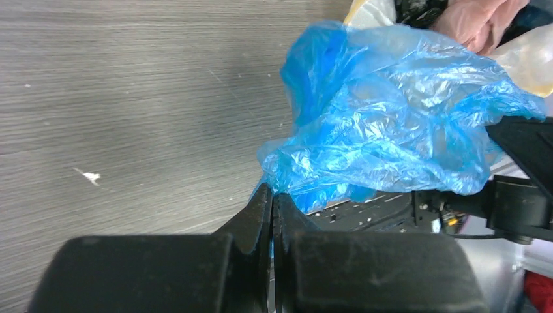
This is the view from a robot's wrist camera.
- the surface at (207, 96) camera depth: 281 mm
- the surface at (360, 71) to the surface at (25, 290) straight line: 303 mm
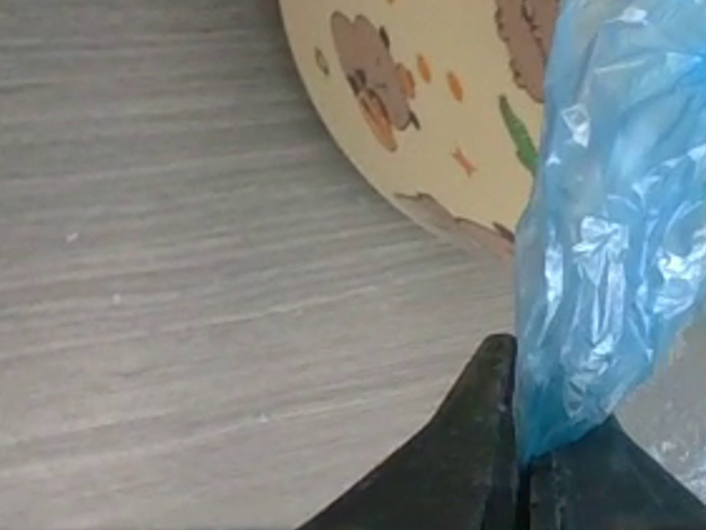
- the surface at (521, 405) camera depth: 108 mm
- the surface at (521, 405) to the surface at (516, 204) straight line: 139 mm
